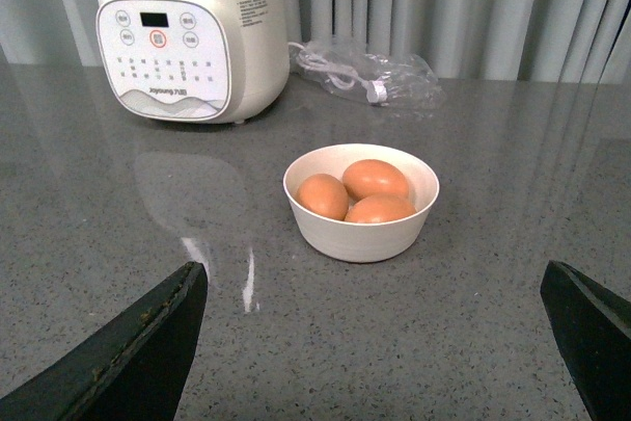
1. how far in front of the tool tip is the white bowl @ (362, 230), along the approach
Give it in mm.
Approx. 148 mm.
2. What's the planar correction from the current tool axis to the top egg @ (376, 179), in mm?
27 mm to the right, 100 mm down.
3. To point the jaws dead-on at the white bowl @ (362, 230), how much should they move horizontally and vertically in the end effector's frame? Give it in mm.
11 mm to the right, 98 mm down.
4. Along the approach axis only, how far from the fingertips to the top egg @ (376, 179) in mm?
Approx. 221 mm.
